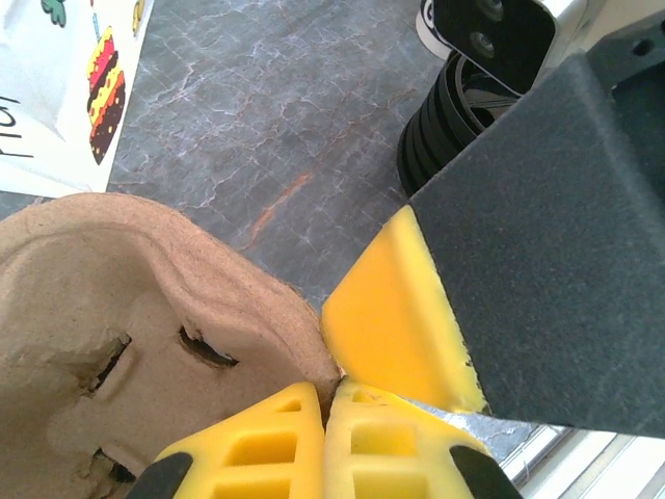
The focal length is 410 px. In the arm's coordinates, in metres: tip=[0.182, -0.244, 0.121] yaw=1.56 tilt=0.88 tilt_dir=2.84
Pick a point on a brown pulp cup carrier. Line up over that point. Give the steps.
Brown pulp cup carrier: pixel (143, 333)
Spot straight below the gripper: (259, 408)
Gap right in the picture ≈ -0.047 m
Gap up in the picture ≈ 0.020 m
Picture right, in the arm's axes = (cos(yaw), sin(yaw)) = (cos(1.56), sin(1.56)) = (0.011, 1.000)
Picture up, in the arm's axes = (-sin(yaw), cos(yaw)) = (-1.000, 0.011)
Move = gap right · picture right + gap up · picture up = -0.047 · (0.011, 1.000) + 0.020 · (-1.000, 0.011) = (-0.021, -0.047) m
Goal = tip + move = (0.182, -0.244) + (-0.021, -0.047) = (0.161, -0.291) m
Distance to move = √((-0.021)² + (-0.047)²) = 0.051 m
Lined up before moving (within 0.02 m)? 0.051 ≥ 0.02, so no
